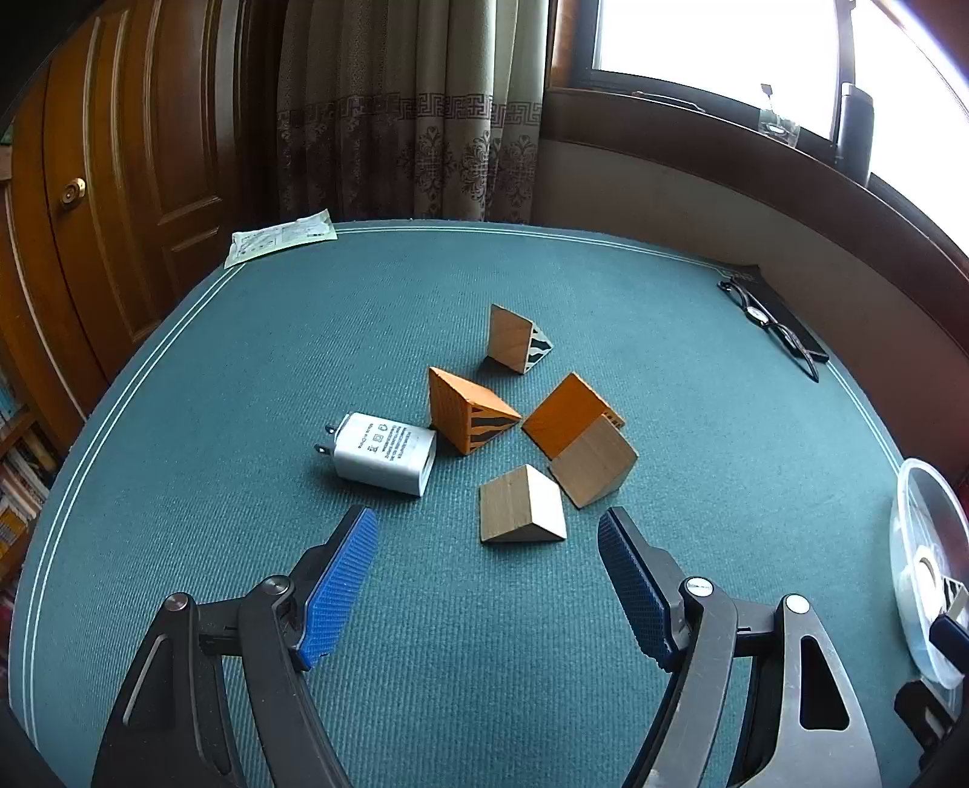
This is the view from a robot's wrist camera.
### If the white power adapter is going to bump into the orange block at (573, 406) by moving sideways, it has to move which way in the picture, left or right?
right

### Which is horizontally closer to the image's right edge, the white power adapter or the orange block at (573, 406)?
the orange block

